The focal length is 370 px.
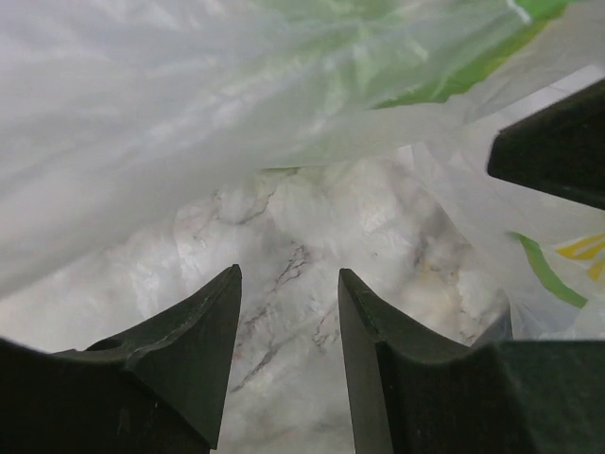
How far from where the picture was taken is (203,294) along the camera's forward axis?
0.113m

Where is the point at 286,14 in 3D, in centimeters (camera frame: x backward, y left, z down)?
(-23.6, 1.2, -14.0)

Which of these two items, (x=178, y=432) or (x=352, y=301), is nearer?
(x=178, y=432)

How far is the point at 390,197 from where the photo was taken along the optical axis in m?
0.238

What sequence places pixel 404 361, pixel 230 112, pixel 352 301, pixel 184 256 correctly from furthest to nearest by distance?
pixel 230 112, pixel 184 256, pixel 352 301, pixel 404 361

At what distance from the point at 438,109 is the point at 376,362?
24.4cm

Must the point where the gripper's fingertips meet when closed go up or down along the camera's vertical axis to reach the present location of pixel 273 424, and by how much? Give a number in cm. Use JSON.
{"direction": "down", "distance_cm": 8.1}

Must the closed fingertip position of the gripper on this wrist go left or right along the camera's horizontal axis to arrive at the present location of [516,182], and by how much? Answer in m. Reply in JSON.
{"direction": "right", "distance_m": 0.063}

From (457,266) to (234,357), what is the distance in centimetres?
15.6

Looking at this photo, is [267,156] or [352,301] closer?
[352,301]

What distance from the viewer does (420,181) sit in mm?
250

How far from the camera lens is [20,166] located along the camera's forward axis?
0.170 meters

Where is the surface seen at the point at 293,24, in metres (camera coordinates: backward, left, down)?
(-0.238, 0.007, -0.134)

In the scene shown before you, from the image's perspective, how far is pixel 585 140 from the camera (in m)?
0.082

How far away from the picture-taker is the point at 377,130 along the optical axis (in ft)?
0.836

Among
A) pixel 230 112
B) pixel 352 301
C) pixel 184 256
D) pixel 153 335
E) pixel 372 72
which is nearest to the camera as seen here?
pixel 153 335

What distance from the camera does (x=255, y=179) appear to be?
208 millimetres

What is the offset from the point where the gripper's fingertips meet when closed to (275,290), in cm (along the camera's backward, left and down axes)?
(-5.3, 1.0, 1.4)

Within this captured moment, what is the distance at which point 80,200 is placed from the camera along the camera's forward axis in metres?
0.179

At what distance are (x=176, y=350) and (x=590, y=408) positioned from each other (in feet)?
0.221

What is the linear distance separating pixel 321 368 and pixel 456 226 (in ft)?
0.437

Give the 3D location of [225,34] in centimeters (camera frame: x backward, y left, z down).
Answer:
(-22.0, 4.8, -11.8)

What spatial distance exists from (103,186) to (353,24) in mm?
195

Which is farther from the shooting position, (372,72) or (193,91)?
(372,72)

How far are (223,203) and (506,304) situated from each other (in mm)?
207

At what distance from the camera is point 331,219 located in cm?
22.1

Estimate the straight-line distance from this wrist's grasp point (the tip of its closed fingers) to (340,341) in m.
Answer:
0.080
